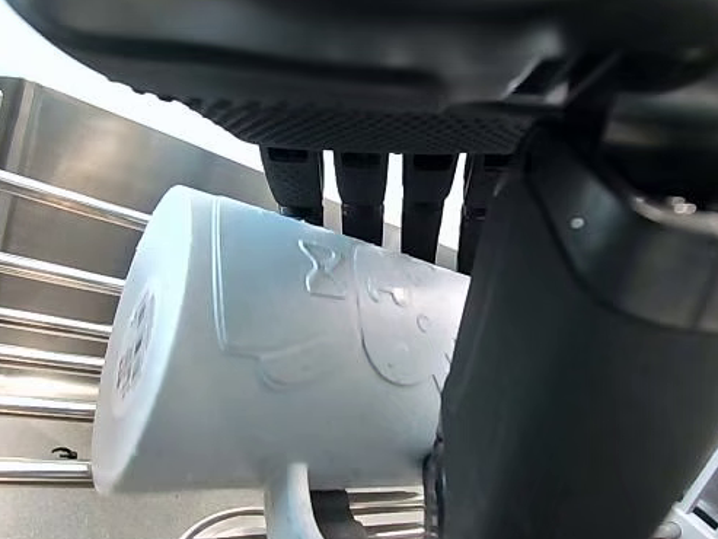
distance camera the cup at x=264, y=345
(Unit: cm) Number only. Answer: 8.0
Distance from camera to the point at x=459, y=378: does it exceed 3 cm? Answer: yes
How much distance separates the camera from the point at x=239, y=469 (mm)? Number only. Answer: 81
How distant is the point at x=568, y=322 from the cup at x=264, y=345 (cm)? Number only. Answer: 5.4
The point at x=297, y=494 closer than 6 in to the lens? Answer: yes
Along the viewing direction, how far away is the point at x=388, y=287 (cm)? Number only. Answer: 9.8
